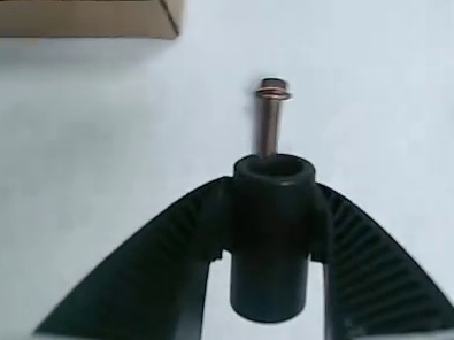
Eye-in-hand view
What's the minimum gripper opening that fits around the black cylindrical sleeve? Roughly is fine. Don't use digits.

Nineteen millimetres

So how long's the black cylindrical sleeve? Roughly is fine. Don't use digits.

Forty-one millimetres

